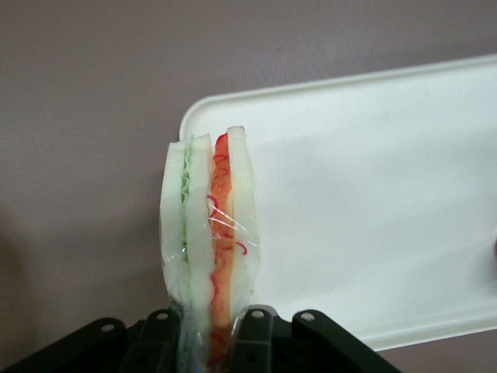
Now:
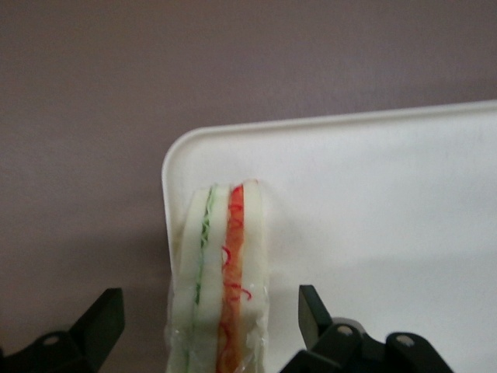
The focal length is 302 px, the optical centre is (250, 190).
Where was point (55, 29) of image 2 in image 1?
[72, 15]
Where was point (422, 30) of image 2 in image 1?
[381, 8]
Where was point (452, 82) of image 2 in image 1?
[404, 50]
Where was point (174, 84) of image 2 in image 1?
[182, 60]
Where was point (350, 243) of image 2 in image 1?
[331, 183]
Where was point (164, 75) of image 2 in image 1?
[172, 53]
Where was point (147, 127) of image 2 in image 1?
[161, 98]
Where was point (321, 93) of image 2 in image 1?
[304, 63]
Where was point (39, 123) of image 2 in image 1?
[66, 99]
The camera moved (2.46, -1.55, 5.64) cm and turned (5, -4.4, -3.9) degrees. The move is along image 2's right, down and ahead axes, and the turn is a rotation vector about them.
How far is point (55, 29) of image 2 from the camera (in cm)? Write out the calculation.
Same point in image 1: (72, 15)
Lens distortion: small
Corrected for the turn = (72, 15) rotated by (-5, 4.4, 3.9) degrees = (119, 45)
Disparity in x = 119 - 55 = 64 px
Pixels from centre = 119 - 250 = -131 px
Depth = (focal length * move right - pixels from centre * move ahead) / disparity = (302 * 2.46 - (-131) * 5.64) / 64 = (742.92 - (-738.84)) / 64 = 1481.76 / 64 = 23.2 cm
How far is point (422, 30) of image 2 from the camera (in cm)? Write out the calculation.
Same point in image 1: (381, 8)
Lens distortion: small
Corrected for the turn = (381, 8) rotated by (-5, 4.4, 3.9) degrees = (414, 46)
Disparity in y = 46 - 30 = 16 px
Pixels from centre = 46 - 190 = -144 px
Depth = (focal length * move down - pixels from centre * move ahead) / disparity = (302 * (-1.55) - (-144) * 5.64) / 16 = (-468.1 - (-812.16)) / 16 = 344.06 / 16 = 21.5 cm
